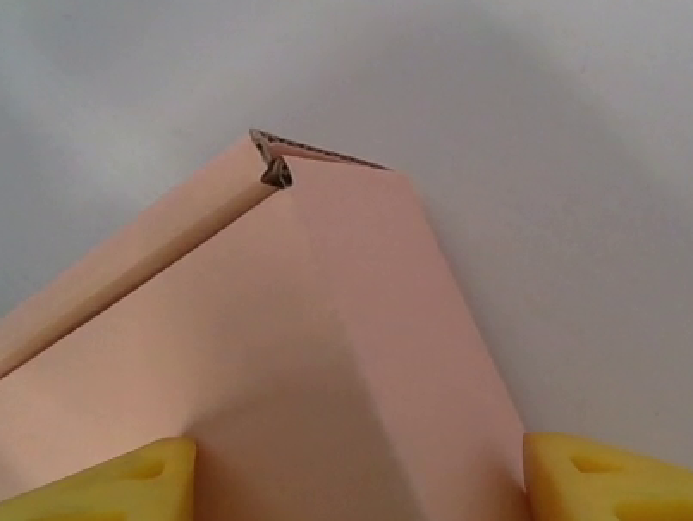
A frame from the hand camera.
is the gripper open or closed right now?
open

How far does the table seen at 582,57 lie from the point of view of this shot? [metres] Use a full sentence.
The range from the camera to the table seen at 582,57 is 0.103 meters.

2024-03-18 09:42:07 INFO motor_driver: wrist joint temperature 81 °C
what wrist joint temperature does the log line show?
the log shows a wrist joint temperature of 81 °C.

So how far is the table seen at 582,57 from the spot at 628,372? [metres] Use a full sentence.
The segment joining the table seen at 582,57 and the spot at 628,372 has a length of 0.049 meters.

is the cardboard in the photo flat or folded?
folded

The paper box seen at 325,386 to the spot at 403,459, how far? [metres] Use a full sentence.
distance from the paper box seen at 325,386 to the spot at 403,459 is roughly 0.012 meters

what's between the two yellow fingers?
part of the pink cardboard box

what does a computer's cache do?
it keeps frequently used data close at hand so it can be reached faster.

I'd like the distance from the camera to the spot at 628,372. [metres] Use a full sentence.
The distance between the lens and the spot at 628,372 is 0.102 meters.

